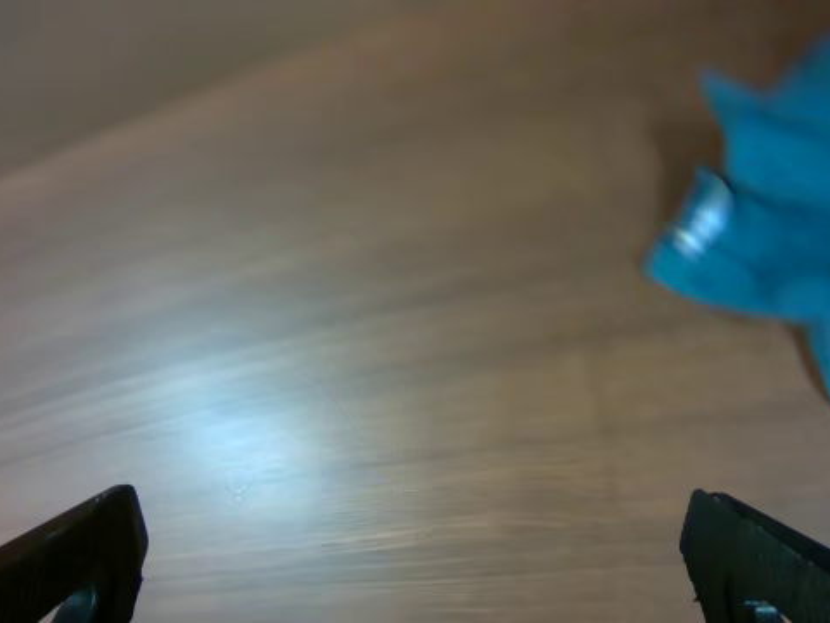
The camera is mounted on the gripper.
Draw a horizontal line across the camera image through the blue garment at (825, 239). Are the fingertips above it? no
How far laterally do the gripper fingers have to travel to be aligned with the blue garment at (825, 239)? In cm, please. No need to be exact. 21 centimeters right
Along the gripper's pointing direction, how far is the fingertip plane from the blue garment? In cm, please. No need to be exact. 22 centimeters
